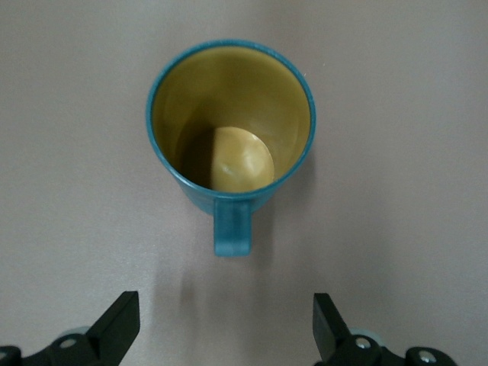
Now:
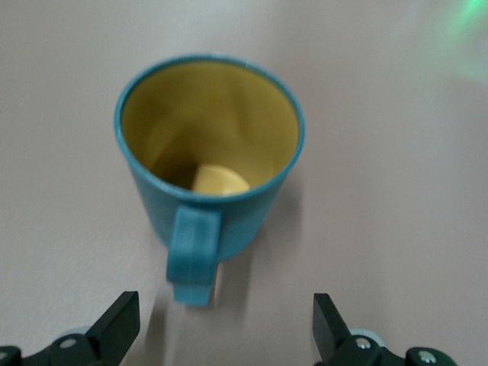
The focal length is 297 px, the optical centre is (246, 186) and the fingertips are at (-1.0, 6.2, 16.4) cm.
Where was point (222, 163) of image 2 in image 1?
[236, 125]
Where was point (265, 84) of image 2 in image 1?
[274, 63]
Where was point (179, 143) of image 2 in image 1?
[196, 115]
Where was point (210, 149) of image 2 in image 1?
[224, 114]
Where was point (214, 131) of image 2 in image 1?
[227, 101]
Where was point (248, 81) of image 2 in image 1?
[257, 60]
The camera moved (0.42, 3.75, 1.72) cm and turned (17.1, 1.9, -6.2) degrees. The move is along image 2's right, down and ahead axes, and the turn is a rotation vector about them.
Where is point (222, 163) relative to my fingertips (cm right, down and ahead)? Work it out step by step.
Match in image 1: (236, 125)
Lens distortion: small
With the camera's turn undone = (236, 125) rotated by (-17.1, -1.9, 6.2) degrees = (228, 213)
Shift in y = 213 - 163 = 50 px
Pixels from centre = 213 - 186 = 27 px
Depth = (focal length * move down - pixels from centre * move ahead) / shift = (297 * 3.75 - 27 * 1.72) / 50 = (1113.75 - 46.44) / 50 = 1067.31 / 50 = 21.3 cm
Right of the camera = (x - centre x) * depth / focal length = (222 - 246) * 21.3 / 297 = -1.7 cm
Down from the camera = (y - centre y) * depth / focal length = (163 - 186) * 21.3 / 297 = -1.6 cm
From the fingertips = (right, down, depth) - fingertips = (-1.7, -1.6, 21.3) - (-1.0, 6.2, 16.4) = (-0.7, -7.8, 4.9) cm
Between the fingers? no
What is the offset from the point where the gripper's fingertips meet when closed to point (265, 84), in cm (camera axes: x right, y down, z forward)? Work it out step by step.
Match in image 1: (274, 63)
Lens distortion: small
With the camera's turn undone = (274, 63) rotated by (-17.1, -1.9, 6.2) degrees = (270, 161)
Shift in y = 161 - 84 = 77 px
Pixels from centre = 161 - 186 = -25 px
Depth = (focal length * move down - pixels from centre * move ahead) / shift = (297 * 3.75 - (-25) * 1.72) / 77 = (1113.75 - (-43)) / 77 = 1156.75 / 77 = 15.0 cm
Right of the camera = (x - centre x) * depth / focal length = (265 - 246) * 15.0 / 297 = 1.0 cm
Down from the camera = (y - centre y) * depth / focal length = (84 - 186) * 15.0 / 297 = -5.2 cm
From the fingertips = (right, down, depth) - fingertips = (1.0, -5.2, 15.0) - (-1.0, 6.2, 16.4) = (2.0, -11.4, -1.4) cm
Between the fingers? no
